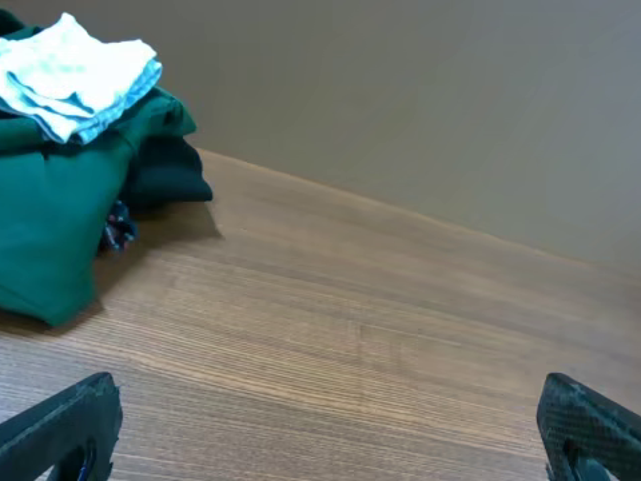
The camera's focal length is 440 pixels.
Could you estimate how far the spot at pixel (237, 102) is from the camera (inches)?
22.6in.
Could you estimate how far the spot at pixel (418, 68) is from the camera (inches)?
21.3in.
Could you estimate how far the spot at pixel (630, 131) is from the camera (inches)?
22.3in.
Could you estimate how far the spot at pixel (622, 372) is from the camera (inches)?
17.6in.
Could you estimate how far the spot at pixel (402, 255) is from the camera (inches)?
20.4in.
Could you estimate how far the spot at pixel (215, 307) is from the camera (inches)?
13.9in.
